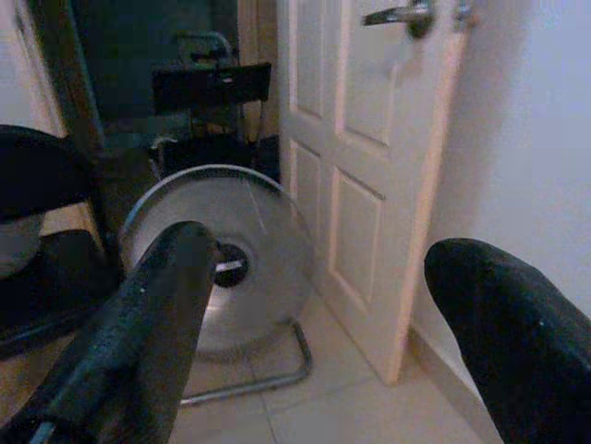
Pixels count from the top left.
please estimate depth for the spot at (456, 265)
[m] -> 0.089 metres.
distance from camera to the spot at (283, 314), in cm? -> 85.3 centimetres.
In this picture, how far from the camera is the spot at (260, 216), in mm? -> 837 millimetres.
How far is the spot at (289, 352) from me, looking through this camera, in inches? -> 39.0 inches.
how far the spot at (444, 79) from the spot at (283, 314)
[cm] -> 57.7 centimetres.
